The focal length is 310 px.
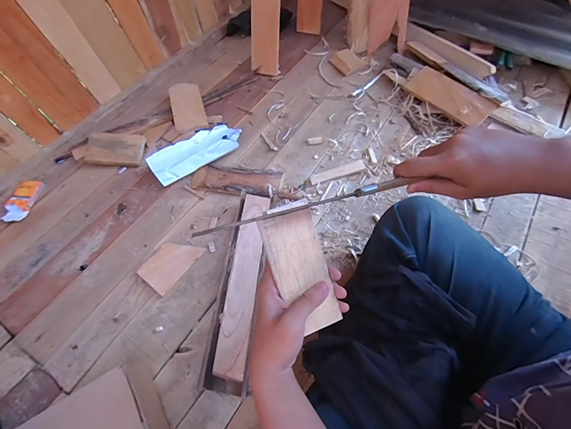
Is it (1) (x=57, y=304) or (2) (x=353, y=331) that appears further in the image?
(1) (x=57, y=304)

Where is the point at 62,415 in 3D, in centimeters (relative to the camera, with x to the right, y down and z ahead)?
(-35.3, 31.8, 48.7)

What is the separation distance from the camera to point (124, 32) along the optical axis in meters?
0.962

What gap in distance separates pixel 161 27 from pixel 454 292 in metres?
1.173

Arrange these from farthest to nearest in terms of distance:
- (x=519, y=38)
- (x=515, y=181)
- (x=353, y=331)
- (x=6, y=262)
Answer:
(x=519, y=38) > (x=6, y=262) > (x=353, y=331) > (x=515, y=181)

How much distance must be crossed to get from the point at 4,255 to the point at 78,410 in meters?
0.489

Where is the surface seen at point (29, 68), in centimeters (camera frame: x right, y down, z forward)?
(-66.0, -37.7, 79.2)

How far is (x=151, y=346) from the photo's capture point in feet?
2.056

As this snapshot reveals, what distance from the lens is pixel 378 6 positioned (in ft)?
3.332

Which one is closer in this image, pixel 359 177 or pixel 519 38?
pixel 359 177

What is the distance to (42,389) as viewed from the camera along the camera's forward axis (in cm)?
59.5

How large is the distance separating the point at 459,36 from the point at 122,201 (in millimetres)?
1158

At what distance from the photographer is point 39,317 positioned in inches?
26.49

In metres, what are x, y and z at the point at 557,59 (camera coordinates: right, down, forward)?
(0.809, -0.461, 0.914)

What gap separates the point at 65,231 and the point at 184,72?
0.689m

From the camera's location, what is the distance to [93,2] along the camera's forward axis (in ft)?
2.823

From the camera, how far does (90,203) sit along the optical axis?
2.708ft

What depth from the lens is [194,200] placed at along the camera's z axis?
815 mm

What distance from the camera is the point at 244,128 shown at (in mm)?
942

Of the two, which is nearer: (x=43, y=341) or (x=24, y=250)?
(x=43, y=341)

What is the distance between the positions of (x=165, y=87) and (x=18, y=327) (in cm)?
82.6

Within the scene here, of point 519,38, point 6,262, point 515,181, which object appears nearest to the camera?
point 515,181

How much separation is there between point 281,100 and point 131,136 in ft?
1.534
